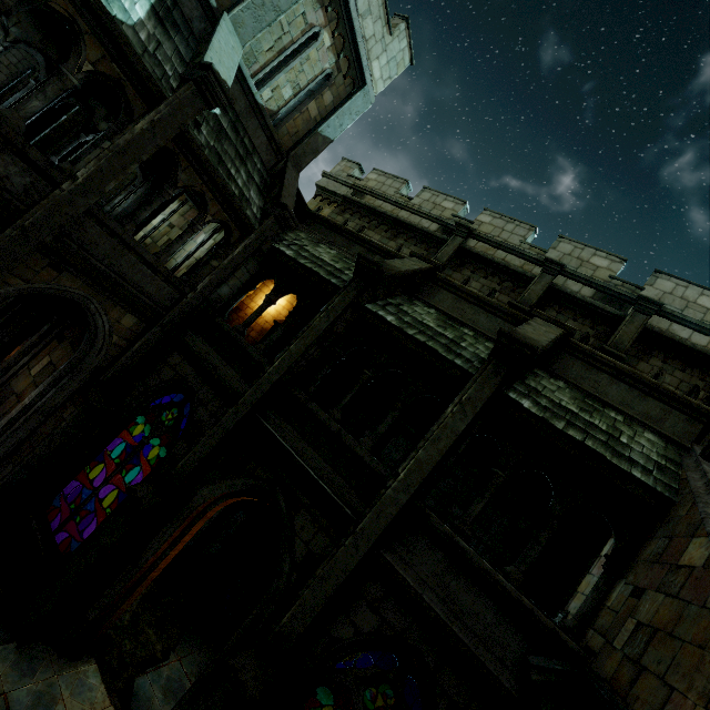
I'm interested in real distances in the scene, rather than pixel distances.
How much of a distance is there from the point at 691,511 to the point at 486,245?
414 inches

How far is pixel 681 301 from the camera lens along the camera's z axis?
1036 centimetres

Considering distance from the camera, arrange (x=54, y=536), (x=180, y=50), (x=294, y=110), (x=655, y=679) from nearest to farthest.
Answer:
(x=655, y=679)
(x=180, y=50)
(x=54, y=536)
(x=294, y=110)

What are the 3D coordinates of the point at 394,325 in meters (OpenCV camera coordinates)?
(0.90, -0.67, 8.13)

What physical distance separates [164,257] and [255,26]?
5.60 metres

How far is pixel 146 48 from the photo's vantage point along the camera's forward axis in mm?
6113

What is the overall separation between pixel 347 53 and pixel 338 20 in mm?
761

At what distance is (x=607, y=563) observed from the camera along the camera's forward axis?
17.3 feet

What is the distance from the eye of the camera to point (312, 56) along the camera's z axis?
9461 millimetres

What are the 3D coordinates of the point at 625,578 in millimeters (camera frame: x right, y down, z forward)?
(3754, 3107, 4934)

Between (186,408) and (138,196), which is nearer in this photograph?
(138,196)

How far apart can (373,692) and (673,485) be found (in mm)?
10888

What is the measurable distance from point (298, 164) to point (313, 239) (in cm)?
221

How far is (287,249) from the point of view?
959 centimetres

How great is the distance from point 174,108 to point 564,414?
29.7 feet

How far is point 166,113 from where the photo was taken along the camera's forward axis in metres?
6.59

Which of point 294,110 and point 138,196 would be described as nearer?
point 294,110

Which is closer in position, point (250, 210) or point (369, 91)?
point (250, 210)

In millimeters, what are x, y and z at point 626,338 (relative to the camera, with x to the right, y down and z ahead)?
(7832, -464, 10250)

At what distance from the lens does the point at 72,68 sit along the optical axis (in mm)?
5723

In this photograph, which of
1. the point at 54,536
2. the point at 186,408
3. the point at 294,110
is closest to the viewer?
the point at 54,536

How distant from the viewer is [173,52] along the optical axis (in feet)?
22.0

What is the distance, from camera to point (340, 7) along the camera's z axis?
30.3 feet
